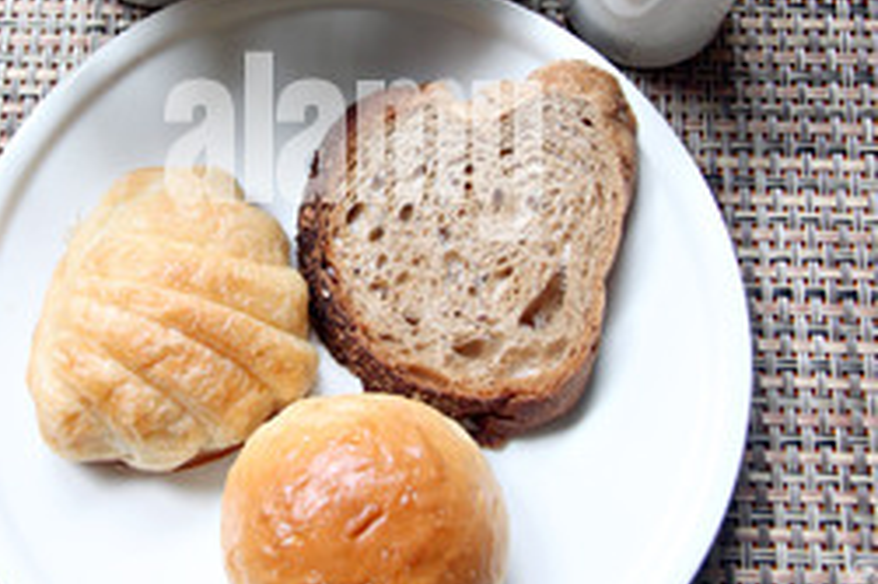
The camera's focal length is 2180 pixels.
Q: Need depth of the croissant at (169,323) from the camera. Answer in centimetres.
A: Depth: 49.1 cm.
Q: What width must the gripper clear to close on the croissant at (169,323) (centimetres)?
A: About 6.2 cm across.
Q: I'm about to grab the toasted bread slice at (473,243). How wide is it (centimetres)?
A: Around 7.7 cm across.
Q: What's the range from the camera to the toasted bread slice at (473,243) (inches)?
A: 20.6 in or so.
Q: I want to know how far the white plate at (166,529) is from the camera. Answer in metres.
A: That's 0.505 m.
